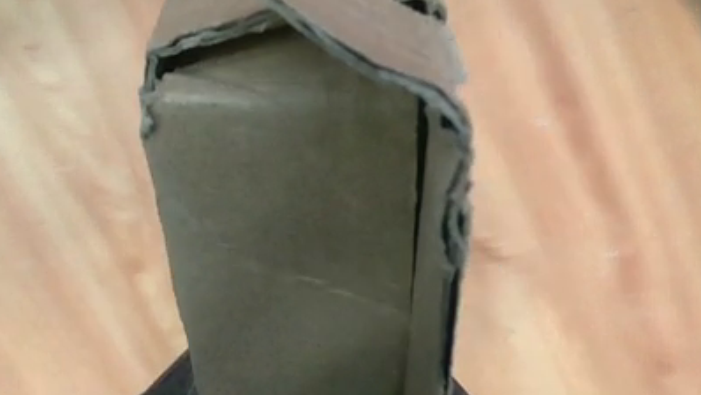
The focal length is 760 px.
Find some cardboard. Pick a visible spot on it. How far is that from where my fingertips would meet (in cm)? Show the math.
Where the fingertips would meet: pixel (277, 352), depth ≈ 14.9 cm
Cardboard: pixel (307, 131), depth ≈ 7.4 cm
Forward = object depth − fingertip depth = 7.4 − 14.9 = -7.5 cm
Right of the fingertips ≈ 0.6 cm
Down from the fingertips ≈ -3.1 cm
Distance = √(forward² + right² + down²) = √((-7.5)² + 0.6² + (-3.1)²) = 8.1 cm
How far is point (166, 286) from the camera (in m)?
0.29
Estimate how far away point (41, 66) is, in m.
0.27
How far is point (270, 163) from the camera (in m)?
0.08
